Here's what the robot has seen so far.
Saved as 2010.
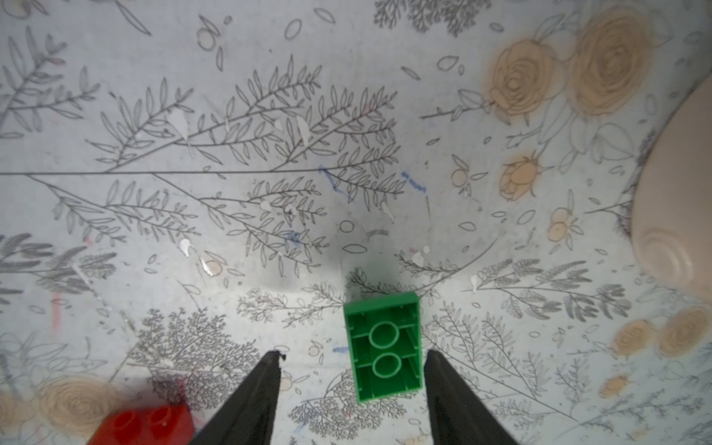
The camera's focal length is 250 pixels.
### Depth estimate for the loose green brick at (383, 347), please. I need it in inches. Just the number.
4.2

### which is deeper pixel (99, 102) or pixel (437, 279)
pixel (437, 279)

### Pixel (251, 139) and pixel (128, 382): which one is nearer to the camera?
pixel (251, 139)

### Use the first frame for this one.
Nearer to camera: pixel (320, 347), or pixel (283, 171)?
pixel (283, 171)

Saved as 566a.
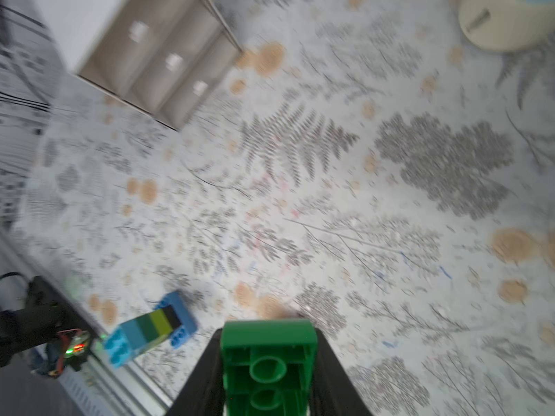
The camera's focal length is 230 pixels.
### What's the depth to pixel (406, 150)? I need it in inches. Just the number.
10.2

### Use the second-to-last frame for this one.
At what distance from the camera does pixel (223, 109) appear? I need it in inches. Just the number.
3.7

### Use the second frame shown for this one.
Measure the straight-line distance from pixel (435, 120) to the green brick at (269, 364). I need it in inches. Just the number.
10.9

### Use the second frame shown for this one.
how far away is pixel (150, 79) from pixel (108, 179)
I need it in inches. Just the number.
8.7

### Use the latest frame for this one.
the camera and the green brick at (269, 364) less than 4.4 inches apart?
Yes.

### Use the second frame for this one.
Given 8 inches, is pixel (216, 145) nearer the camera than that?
No.

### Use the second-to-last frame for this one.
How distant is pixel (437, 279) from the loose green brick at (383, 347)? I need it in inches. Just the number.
1.7

